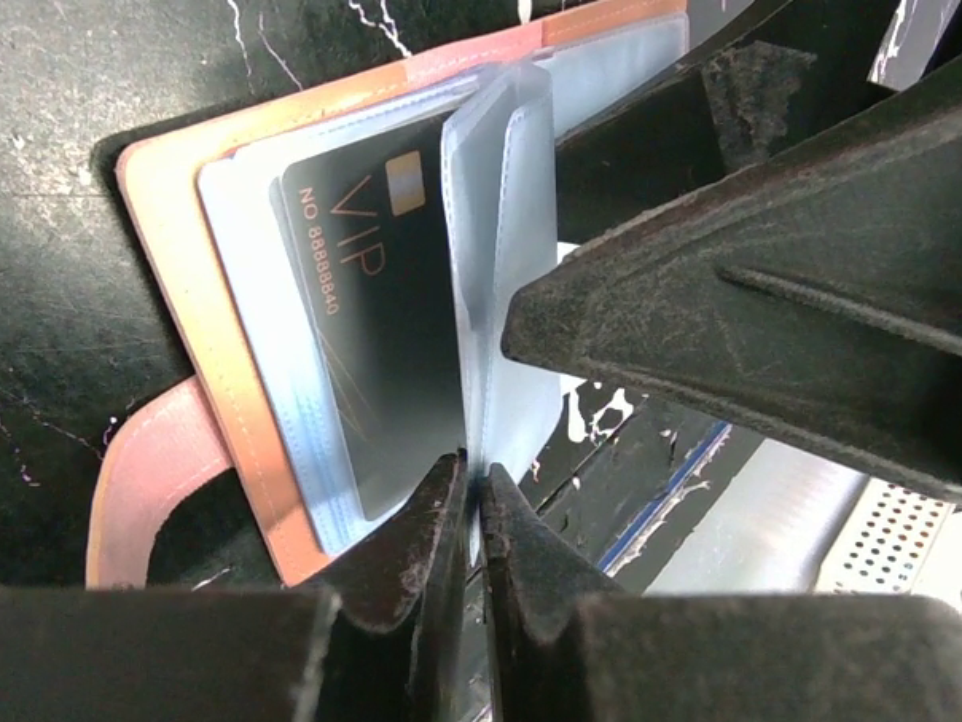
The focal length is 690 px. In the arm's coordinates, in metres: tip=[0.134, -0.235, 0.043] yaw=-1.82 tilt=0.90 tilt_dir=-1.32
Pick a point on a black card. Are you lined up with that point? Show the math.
Black card: pixel (365, 190)
Where the gripper would land if lowered straight down: (390, 428)
Offset right in the picture ≈ -0.003 m
Offset up in the picture ≈ 0.057 m
Picture right, in the arm's axes = (cos(yaw), sin(yaw)) = (cos(-1.82), sin(-1.82)) = (-0.247, -0.969)
Picture up, in the arm's axes = (-sin(yaw), cos(yaw)) = (0.969, -0.247)
Move = offset right * picture right + offset up * picture up = -0.003 * (-0.247, -0.969) + 0.057 * (0.969, -0.247) = (0.056, -0.011) m
Target = tip + move = (0.134, -0.235) + (0.056, -0.011) = (0.190, -0.246) m
Distance to move = sqrt(0.056^2 + (-0.011)^2) = 0.057 m
Lined up (within 0.02 m)? 0.057 >= 0.02, so no
